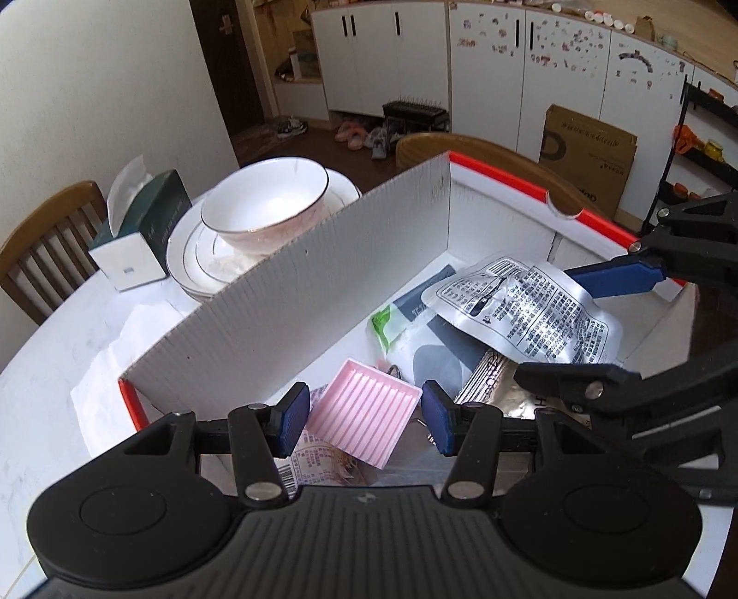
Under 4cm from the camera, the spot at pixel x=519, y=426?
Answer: no
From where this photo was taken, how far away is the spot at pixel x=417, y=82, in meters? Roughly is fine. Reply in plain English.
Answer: Measured from the camera, the spot at pixel x=417, y=82 is 1.66m away.
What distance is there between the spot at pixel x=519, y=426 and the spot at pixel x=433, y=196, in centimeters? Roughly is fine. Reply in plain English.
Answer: The distance separating the spot at pixel x=519, y=426 and the spot at pixel x=433, y=196 is roughly 21cm.
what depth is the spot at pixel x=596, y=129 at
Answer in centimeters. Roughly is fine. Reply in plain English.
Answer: The spot at pixel x=596, y=129 is at a depth of 110cm.
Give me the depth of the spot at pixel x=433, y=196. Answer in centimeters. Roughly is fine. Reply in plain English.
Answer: The estimated depth of the spot at pixel x=433, y=196 from the camera is 27cm.
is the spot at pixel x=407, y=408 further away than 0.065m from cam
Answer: yes
